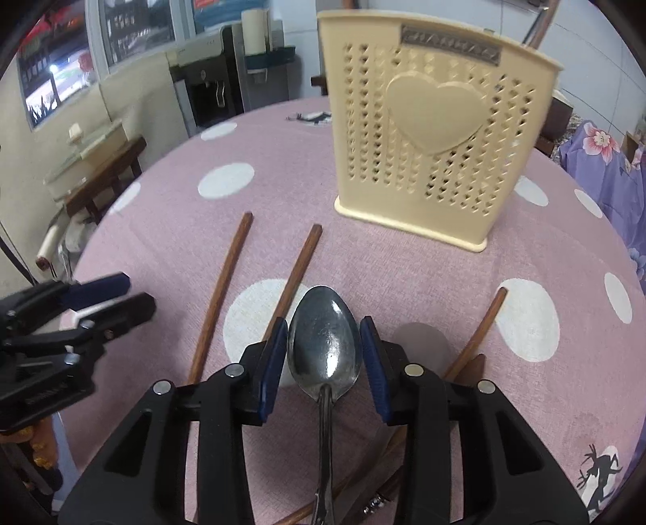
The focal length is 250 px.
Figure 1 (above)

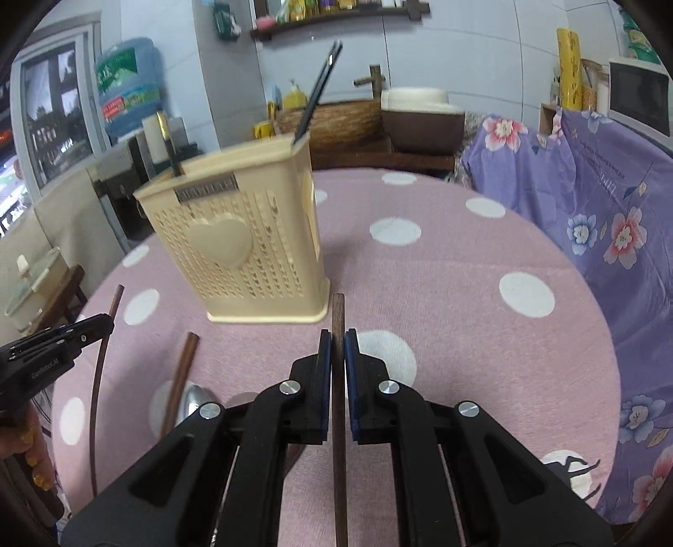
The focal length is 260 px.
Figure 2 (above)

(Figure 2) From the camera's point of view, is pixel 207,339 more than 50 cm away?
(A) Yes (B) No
(B) No
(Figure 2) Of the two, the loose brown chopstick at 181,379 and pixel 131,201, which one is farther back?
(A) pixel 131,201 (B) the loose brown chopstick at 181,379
(A) pixel 131,201
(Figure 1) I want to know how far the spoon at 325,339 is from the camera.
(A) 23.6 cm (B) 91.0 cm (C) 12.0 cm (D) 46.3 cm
(C) 12.0 cm
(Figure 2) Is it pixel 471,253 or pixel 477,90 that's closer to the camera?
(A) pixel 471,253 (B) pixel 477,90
(A) pixel 471,253
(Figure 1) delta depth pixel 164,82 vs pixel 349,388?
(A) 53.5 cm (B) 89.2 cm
(A) 53.5 cm
